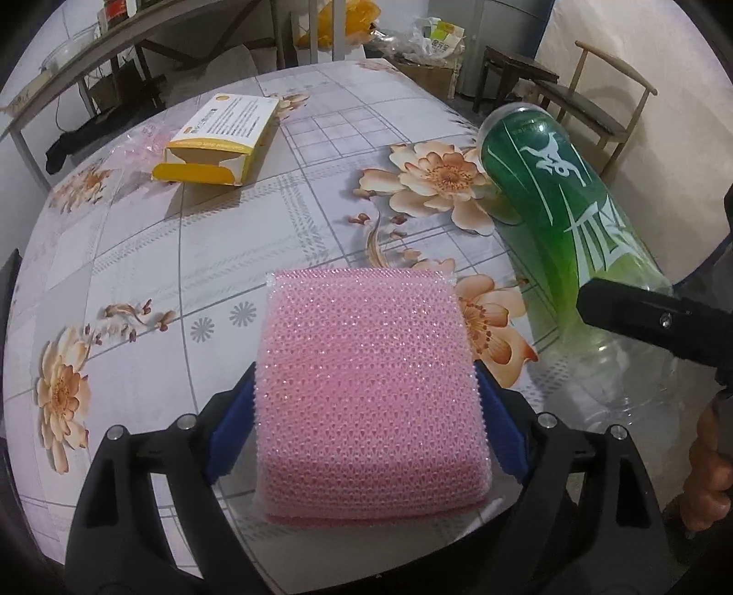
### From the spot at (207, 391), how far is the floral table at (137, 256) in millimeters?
Estimated: 126 millimeters.

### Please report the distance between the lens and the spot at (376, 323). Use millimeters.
105 millimeters from the camera.

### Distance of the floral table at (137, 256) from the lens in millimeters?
I'd say 156 millimeters.

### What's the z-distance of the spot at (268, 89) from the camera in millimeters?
Depth: 310 millimeters.

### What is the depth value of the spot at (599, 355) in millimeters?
I'd say 126 millimeters.

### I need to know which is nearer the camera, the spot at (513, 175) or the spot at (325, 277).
The spot at (325, 277), by the look of it.

